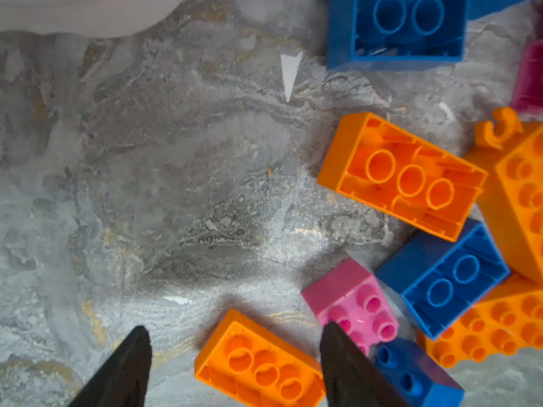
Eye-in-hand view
- Splitting the image down the middle and listing items per half, on which half's list, right or left, does the blue brick seen at x=439, y=275 appear?
[A] left [B] right
- B
- If this photo were flipped top to bottom, which half would the orange lego seen at x=385, y=167 appear in, left or right?
[A] left [B] right
- B
- From the camera's view, is it untrue that the blue brick seen at x=439, y=275 is not to the right of the pink brick seen at x=347, y=299?
[A] yes [B] no
- A
- If you push the orange lego seen at x=385, y=167 toward the centre of the photo, on which side of it are you, left or right?
[A] left [B] right
- B
